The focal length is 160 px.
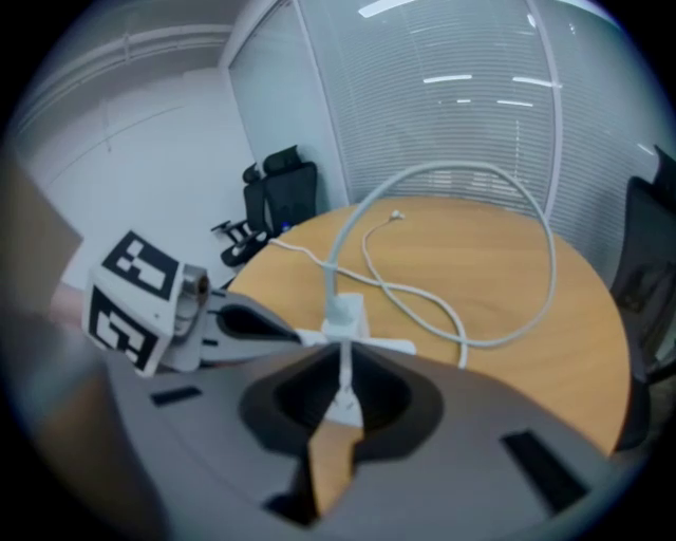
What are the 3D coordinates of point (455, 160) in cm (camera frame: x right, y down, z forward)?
(48.0, -45.0, 51.6)

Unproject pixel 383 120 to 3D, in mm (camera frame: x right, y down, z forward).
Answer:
(195, -687, 586)

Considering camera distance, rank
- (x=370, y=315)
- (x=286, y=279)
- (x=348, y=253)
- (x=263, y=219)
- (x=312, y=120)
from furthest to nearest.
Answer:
(x=263, y=219), (x=312, y=120), (x=348, y=253), (x=286, y=279), (x=370, y=315)

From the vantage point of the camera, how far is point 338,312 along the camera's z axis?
4.42 inches

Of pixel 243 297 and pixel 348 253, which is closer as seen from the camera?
pixel 243 297

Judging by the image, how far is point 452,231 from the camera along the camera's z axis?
14.86 inches

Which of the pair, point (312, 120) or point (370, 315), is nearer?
point (370, 315)

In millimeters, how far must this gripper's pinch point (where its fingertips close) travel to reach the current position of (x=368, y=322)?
121

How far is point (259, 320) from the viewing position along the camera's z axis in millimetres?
161

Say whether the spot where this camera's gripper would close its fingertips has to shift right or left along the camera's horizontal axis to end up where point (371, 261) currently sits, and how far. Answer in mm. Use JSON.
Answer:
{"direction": "right", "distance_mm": 68}

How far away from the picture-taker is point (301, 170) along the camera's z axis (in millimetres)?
983

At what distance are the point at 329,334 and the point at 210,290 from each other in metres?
0.137

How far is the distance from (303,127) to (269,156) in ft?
1.139

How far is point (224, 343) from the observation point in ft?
0.364

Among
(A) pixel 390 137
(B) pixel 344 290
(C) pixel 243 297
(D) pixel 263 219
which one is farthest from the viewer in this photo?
(D) pixel 263 219

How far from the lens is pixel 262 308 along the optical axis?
0.576ft

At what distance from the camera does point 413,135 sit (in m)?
0.559

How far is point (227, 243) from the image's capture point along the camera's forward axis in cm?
156.4

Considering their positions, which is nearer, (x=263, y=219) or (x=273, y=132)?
(x=273, y=132)

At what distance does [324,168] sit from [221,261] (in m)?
1.523

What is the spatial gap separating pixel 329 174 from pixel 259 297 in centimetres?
95.8

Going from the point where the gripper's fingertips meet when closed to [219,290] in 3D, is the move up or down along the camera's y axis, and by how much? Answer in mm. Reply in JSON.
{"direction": "up", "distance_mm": 25}

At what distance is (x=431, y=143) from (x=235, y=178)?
1829mm

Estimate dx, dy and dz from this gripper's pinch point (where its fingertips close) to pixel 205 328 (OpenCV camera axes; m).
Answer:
(-0.116, 0.003, 0.005)

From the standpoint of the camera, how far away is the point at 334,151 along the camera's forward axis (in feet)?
2.756

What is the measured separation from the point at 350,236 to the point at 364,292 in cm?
23.3

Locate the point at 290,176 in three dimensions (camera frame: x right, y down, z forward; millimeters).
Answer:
(-374, -643, 1033)
